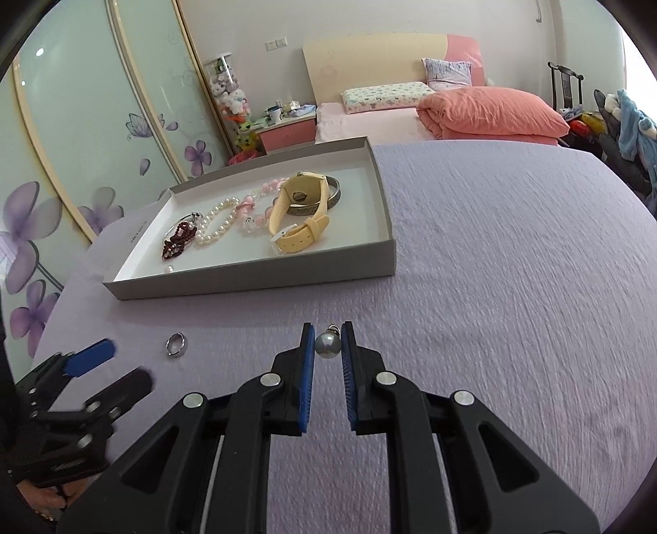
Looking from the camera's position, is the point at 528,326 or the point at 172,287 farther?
the point at 172,287

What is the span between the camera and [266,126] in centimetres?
167.4

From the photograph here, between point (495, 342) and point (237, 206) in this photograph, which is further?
point (237, 206)

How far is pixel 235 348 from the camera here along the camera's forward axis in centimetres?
16.8

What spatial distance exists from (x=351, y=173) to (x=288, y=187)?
3.70 inches

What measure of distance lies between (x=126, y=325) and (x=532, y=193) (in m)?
0.48

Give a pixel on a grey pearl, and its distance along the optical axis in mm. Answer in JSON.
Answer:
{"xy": [327, 345], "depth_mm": 114}

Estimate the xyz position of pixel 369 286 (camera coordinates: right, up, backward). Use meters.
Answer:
(0.030, -0.014, -0.181)

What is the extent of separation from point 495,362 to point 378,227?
144 millimetres

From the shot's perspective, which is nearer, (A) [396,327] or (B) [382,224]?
(A) [396,327]

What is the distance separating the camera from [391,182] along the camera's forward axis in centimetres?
26.7

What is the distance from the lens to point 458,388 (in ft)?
0.39

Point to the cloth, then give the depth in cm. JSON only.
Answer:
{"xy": [513, 288], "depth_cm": 14.8}

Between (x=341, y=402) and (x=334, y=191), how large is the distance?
0.702 ft

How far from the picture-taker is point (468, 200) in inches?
8.70

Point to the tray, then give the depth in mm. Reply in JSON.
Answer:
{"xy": [251, 284], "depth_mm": 192}

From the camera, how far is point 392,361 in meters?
0.14

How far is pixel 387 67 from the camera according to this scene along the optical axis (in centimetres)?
149.3

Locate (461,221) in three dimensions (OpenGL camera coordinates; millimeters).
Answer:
(120, 41, -204)

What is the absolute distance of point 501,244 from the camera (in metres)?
0.18
